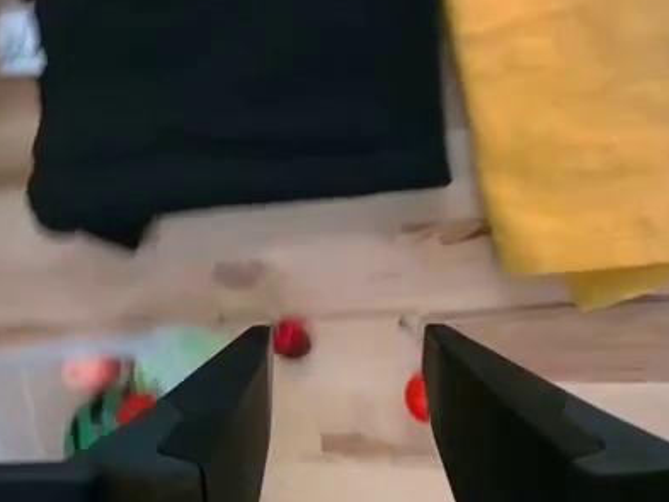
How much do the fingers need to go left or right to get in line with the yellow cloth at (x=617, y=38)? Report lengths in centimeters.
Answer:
I'd say 12 centimeters to the right.
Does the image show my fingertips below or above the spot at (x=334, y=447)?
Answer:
In the image, the fingertips are above the spot at (x=334, y=447).
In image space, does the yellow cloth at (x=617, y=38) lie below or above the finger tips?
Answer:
The yellow cloth at (x=617, y=38) appears above the finger tips in the photo.
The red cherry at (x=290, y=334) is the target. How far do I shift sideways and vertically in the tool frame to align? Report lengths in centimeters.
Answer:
Move 2 centimeters to the left and 9 centimeters down.
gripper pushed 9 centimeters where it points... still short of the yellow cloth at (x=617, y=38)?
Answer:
Yes
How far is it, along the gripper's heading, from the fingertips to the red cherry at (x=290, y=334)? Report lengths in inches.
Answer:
7 inches ahead.
